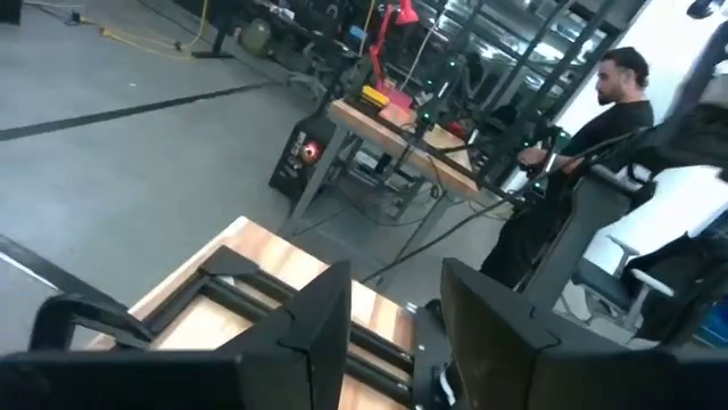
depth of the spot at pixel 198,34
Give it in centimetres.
Close to 456.3 centimetres.
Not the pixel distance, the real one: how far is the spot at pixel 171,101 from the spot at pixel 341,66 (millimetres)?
About 2007 millimetres, straight-line.
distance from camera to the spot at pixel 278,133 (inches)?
Depth: 133.1 inches.
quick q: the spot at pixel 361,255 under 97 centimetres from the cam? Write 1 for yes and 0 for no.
0
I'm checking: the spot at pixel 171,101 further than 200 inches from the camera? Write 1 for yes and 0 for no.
0
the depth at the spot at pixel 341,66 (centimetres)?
423.1 centimetres from the camera.
